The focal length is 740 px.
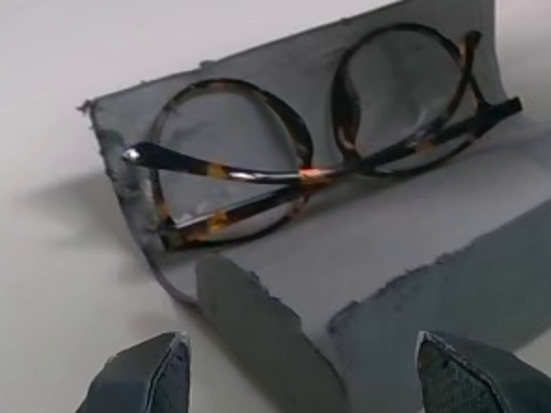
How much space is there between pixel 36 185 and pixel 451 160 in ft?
0.420

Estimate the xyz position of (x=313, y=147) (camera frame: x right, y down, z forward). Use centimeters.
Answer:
(1.1, -1.7, 22.5)

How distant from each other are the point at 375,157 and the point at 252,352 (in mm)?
90

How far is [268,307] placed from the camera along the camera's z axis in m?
0.151

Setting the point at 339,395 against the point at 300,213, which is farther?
the point at 300,213

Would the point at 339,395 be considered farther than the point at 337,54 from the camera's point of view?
No

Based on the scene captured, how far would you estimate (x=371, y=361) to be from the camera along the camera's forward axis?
139 mm

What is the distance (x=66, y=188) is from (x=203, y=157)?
45mm

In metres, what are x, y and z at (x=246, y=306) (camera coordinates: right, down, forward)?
(-0.006, 0.022, 0.159)

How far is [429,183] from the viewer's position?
225 mm

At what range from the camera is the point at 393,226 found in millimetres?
208

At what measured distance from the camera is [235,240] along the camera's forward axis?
20.4cm

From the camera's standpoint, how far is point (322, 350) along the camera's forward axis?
138 millimetres

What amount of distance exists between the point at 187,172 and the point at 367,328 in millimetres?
84

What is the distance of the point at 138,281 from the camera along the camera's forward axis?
0.619ft

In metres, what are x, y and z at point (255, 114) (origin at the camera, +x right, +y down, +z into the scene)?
(-0.006, -0.026, 0.215)

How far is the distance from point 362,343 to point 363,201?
8.6 cm

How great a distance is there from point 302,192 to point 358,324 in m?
0.085

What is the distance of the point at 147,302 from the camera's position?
18.3 centimetres

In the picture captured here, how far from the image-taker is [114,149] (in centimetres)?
19.4
